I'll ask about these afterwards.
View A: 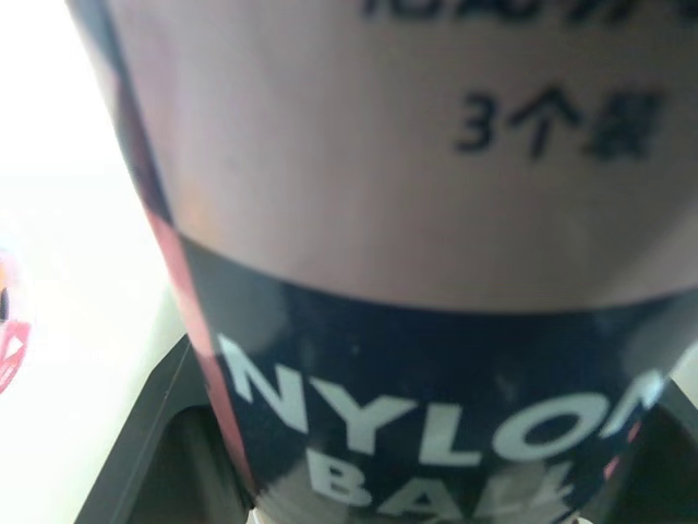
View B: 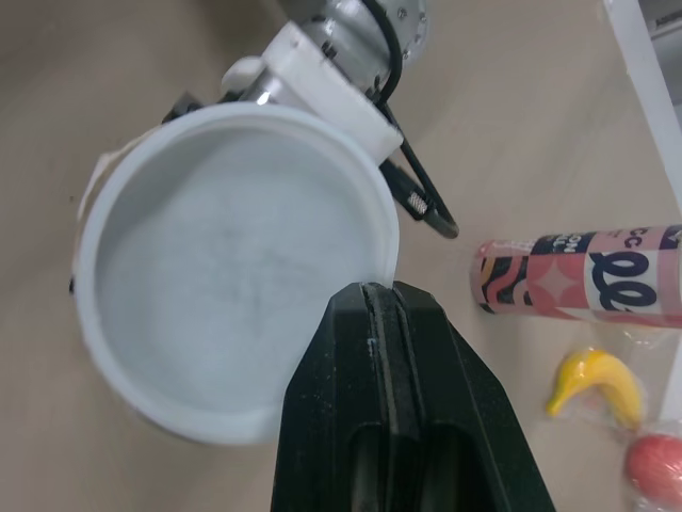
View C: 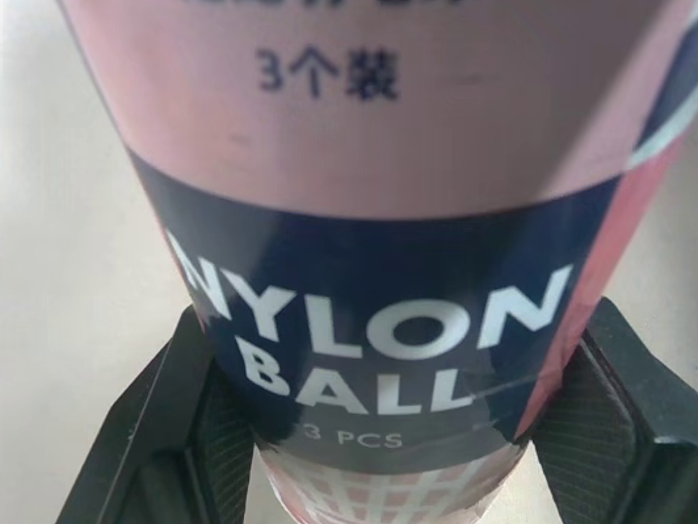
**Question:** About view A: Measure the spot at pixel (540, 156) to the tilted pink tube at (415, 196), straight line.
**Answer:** The tilted pink tube at (415, 196) lies at a distance from the spot at pixel (540, 156) of about 10 millimetres.

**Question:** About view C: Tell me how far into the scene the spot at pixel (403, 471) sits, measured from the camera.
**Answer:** Along the camera's viewing axis, the spot at pixel (403, 471) is 65 millimetres out.

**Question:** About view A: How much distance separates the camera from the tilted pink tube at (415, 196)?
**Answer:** The distance between the lens and the tilted pink tube at (415, 196) is 34 millimetres.

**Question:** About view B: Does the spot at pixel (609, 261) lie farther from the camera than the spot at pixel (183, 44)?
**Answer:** Yep.

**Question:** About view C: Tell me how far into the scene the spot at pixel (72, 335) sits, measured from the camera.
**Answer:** The camera depth at the spot at pixel (72, 335) is 138 millimetres.

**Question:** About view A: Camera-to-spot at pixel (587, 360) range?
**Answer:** The camera is separated from the spot at pixel (587, 360) by 44 millimetres.

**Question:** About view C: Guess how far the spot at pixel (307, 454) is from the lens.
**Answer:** The distance between the camera and the spot at pixel (307, 454) comes out to 66 millimetres.

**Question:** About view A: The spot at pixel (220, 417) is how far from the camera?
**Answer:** The spot at pixel (220, 417) is at a depth of 59 millimetres.

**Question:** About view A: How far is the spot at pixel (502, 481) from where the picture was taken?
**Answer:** Looking through the camera, the spot at pixel (502, 481) is about 56 millimetres away.

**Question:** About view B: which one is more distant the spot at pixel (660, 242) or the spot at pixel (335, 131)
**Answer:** When the spot at pixel (660, 242) and the spot at pixel (335, 131) are compared by camera distance, the farther is the spot at pixel (660, 242).

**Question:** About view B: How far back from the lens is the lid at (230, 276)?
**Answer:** The lid at (230, 276) lies at roughly 102 millimetres from the camera.

